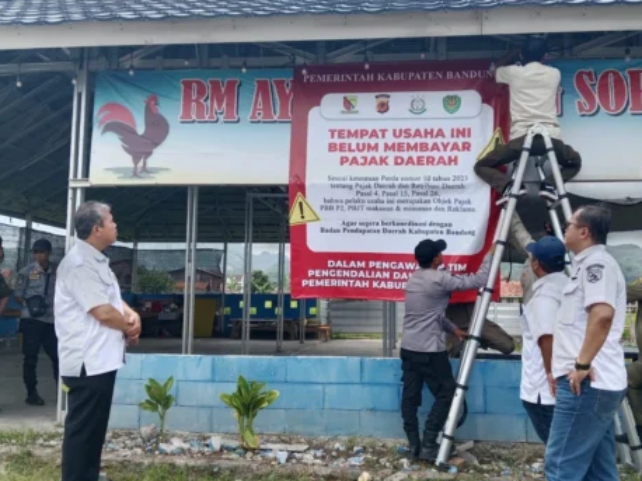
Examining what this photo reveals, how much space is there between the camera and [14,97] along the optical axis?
7.19 metres

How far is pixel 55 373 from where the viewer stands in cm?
694

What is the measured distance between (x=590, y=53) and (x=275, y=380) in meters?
3.99

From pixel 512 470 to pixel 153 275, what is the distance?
14.3 metres

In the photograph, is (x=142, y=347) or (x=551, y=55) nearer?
(x=551, y=55)

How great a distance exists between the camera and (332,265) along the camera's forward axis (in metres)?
5.20

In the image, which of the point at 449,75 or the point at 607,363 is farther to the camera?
the point at 449,75

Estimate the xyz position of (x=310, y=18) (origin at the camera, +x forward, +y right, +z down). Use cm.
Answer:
(481, -8, -178)

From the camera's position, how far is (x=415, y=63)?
5.27 meters

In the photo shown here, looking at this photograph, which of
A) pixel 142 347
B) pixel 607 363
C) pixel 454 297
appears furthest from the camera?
pixel 142 347

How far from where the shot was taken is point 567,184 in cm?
534

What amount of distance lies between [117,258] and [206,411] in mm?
12325

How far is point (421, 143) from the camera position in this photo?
5.15 meters

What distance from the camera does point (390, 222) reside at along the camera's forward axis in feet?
16.8

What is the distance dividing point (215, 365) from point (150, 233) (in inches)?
503

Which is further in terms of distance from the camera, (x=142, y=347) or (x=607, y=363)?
(x=142, y=347)

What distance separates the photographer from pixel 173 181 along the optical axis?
543 centimetres

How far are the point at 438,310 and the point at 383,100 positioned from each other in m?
1.94

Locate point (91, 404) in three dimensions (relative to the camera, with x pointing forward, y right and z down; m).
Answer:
(3.73, -1.41, 1.01)

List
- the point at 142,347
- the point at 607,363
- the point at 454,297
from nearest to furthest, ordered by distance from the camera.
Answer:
the point at 607,363
the point at 454,297
the point at 142,347

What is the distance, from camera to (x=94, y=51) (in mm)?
5698

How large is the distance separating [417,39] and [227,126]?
193 cm

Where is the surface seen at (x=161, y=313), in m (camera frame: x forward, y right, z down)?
(15.88, -4.17, 1.92)
